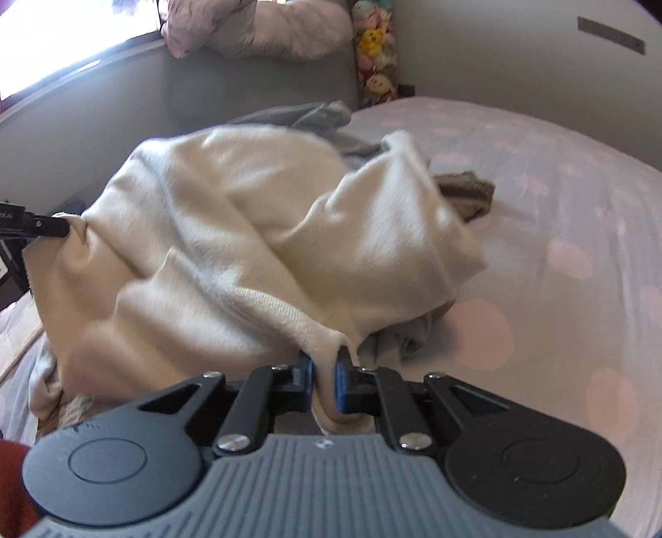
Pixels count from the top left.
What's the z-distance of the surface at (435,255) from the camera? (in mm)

It's about 173 millimetres away.

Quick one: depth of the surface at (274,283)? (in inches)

Roughly 5.7 inches.

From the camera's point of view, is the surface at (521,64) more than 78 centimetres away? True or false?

True.

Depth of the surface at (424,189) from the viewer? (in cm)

Somewhere near 19.1 centimetres.

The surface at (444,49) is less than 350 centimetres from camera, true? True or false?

True.

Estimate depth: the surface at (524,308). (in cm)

25.1 centimetres, roughly.

